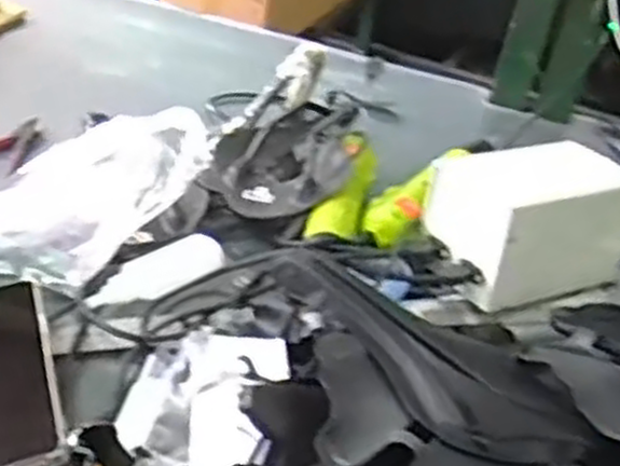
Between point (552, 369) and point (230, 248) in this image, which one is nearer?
point (552, 369)

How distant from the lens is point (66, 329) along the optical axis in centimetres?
61.5

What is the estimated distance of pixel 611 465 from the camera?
0.537m

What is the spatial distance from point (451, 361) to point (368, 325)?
2.42 inches

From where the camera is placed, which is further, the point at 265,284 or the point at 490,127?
the point at 490,127

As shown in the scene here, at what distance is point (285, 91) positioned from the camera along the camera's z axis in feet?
2.902

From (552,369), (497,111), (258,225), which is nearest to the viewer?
(552,369)

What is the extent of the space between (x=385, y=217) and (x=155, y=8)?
1.683 ft

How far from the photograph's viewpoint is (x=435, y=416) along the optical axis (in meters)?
0.543

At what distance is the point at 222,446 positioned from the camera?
543 mm

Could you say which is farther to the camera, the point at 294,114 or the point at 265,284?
the point at 294,114

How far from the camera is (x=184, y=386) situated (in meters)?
0.577

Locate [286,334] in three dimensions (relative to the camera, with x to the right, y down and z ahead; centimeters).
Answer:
(-1.8, 7.5, 64.9)

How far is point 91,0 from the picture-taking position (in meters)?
1.102

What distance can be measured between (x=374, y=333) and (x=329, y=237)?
125 mm

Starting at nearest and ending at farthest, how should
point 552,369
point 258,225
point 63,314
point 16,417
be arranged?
point 16,417 < point 552,369 < point 63,314 < point 258,225

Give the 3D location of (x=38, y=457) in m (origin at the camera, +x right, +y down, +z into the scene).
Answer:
(-0.162, 0.134, 0.508)

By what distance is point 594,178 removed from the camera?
754 mm

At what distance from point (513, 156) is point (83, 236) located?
39.3 cm

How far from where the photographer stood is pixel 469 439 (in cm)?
53.2

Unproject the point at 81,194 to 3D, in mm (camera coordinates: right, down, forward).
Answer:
(-179, -30, 659)

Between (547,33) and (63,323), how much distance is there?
0.625 meters

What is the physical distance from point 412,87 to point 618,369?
22.40 inches
